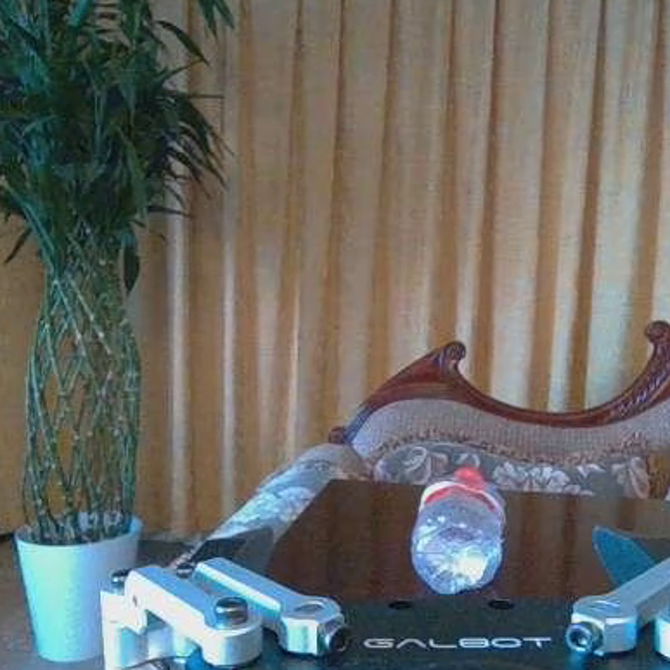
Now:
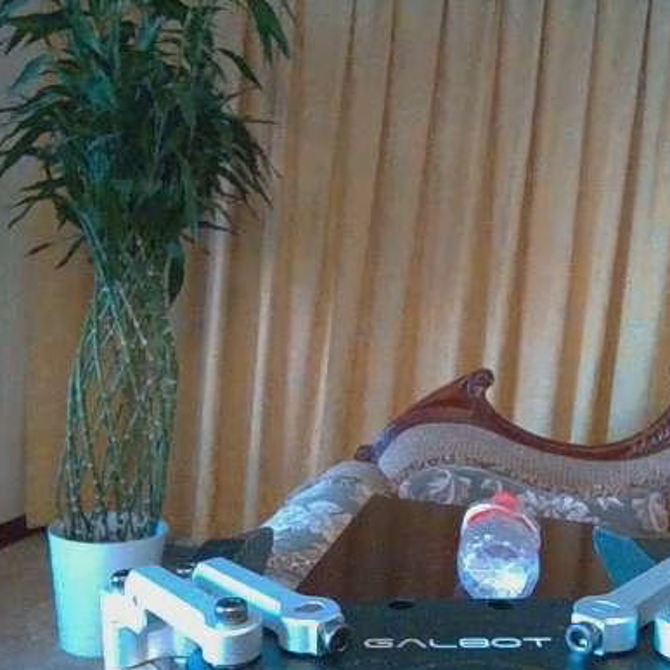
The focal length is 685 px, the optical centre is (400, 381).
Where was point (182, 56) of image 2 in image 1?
[121, 31]
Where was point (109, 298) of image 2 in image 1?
[61, 291]
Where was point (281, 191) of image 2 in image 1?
[237, 170]
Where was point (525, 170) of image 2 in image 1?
[487, 135]
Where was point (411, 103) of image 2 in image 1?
[365, 71]
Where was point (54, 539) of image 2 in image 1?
[23, 544]
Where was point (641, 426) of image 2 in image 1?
[618, 390]
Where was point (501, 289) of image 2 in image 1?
[469, 260]
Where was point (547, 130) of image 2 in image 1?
[508, 93]
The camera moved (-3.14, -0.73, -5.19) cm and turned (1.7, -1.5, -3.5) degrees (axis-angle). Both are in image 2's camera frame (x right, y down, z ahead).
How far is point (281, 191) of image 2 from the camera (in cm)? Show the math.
Same point in image 1: (237, 170)
Lens distortion: small
Without the rotation = (237, 170) rotated by (-1.7, 1.5, 3.5) degrees = (270, 184)
Parallax in x = 270 − 281 = -11 px
Pixels from centre = 270 − 400 = -130 px
Depth = (focal length × move right − pixels from centre × move ahead) ÷ parallax = (685 × (-3.14) − (-130) × (-5.19)) ÷ (-11) = (-2150.9 − 674.7) ÷ (-11) = -2825.6 ÷ (-11) = 256.9 cm
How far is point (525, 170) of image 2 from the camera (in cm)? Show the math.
Same point in image 1: (487, 135)
Lens distortion: small
Without the rotation = (487, 135) rotated by (-1.7, 1.5, 3.5) degrees = (518, 163)
Parallax in x = 518 − 525 = -7 px, too small to triangulate
Depth ≈ 242.2 cm
